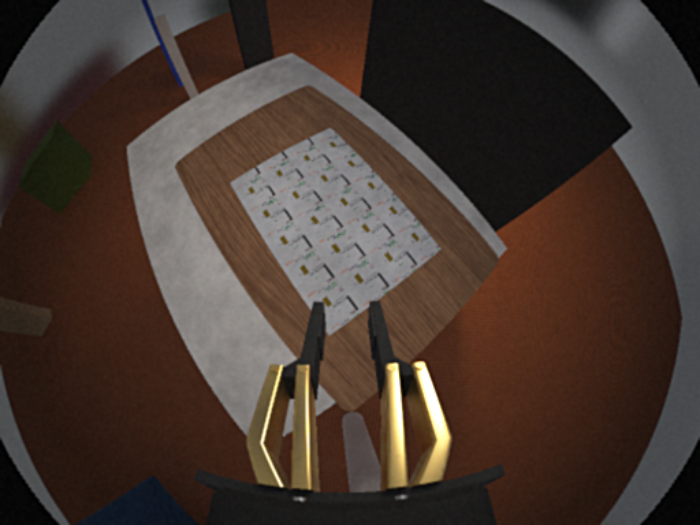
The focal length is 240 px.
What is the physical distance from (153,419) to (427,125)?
5.827 feet

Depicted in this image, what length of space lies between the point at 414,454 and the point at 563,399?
1032 mm

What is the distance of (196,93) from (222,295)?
187.7 cm

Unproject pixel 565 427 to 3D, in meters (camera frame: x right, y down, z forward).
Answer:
(1.388, 1.062, 0.860)

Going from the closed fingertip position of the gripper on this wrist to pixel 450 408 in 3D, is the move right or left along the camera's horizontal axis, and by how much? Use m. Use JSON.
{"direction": "right", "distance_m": 0.460}

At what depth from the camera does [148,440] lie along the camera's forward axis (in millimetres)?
721

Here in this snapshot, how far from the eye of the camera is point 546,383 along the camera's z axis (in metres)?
0.944

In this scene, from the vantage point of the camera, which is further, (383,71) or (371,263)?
(383,71)

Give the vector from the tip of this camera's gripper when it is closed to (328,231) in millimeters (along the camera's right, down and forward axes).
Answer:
(-29, -83, 176)

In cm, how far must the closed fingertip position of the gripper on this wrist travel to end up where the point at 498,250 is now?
32.5

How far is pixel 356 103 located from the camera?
1.429 ft

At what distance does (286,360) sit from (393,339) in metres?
0.147

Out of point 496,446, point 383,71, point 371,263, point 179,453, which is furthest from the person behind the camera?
point 496,446

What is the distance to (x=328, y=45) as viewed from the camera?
158.4 centimetres

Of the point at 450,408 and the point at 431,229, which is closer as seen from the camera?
the point at 431,229

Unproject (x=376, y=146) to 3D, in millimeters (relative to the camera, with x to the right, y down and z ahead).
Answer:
(48, -208, 403)

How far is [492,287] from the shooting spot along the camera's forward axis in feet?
3.515

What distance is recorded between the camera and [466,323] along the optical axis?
101.7 cm

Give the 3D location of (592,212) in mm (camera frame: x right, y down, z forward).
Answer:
(2091, -430, 1319)

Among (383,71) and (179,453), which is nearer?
(383,71)

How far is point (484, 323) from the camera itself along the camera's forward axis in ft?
3.350

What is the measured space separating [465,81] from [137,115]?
249.4 centimetres

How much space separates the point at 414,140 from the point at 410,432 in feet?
3.928

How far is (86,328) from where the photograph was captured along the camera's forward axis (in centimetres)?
83.1

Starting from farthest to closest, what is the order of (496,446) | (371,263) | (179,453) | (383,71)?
(496,446) > (179,453) > (383,71) > (371,263)

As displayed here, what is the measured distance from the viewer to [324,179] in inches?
14.81

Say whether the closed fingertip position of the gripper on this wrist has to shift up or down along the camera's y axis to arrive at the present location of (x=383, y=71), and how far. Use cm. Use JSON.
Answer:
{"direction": "up", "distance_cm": 69.5}
